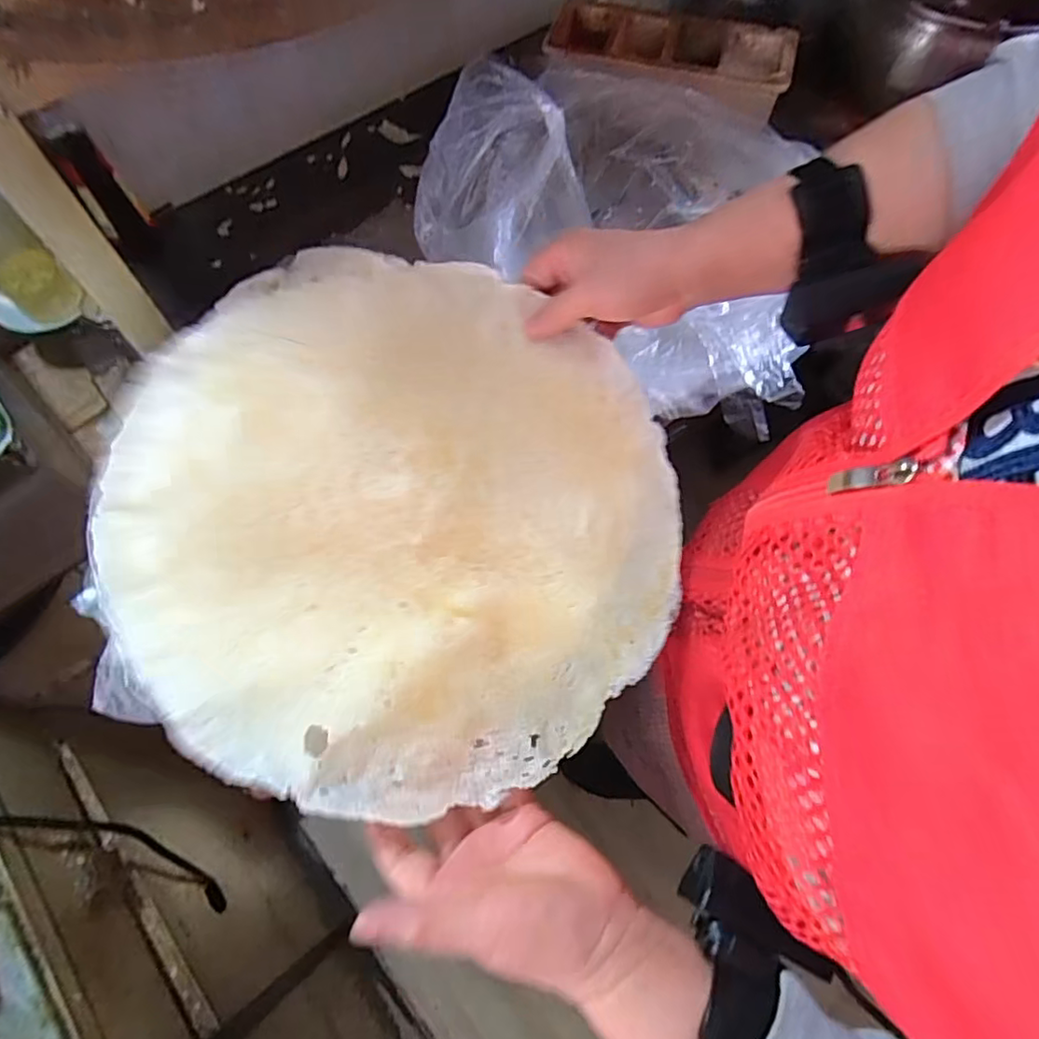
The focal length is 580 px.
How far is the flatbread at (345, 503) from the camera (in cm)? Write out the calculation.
Edge pixels: (90, 536), (680, 536)
Real span ≈ 37.1 cm
Span in the image = 680 - 90 = 590 px
Distance = focal length * real span / span in the image = 580 * 37.1 / 590 = 36.5 cm
